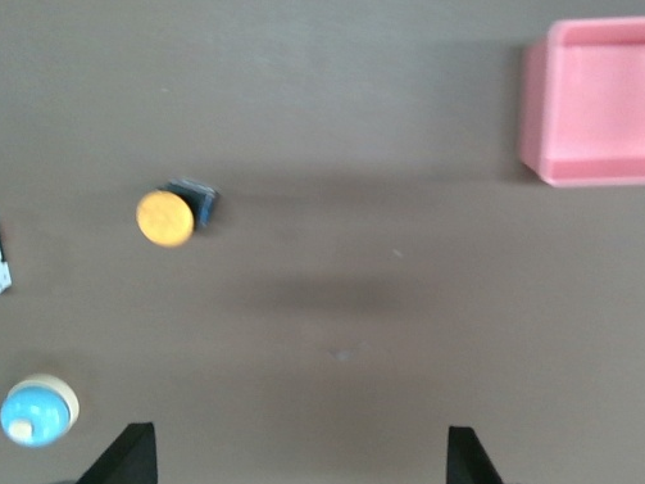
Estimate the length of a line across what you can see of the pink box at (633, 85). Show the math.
True size: about 11.3 cm
Endpoints: (631, 19), (636, 184)
Apparent size = sqrt((636 - 631)^2 + (184 - 19)^2) = 165 px
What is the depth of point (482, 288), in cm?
45.4
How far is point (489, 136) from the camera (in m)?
0.42
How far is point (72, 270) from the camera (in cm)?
44.3
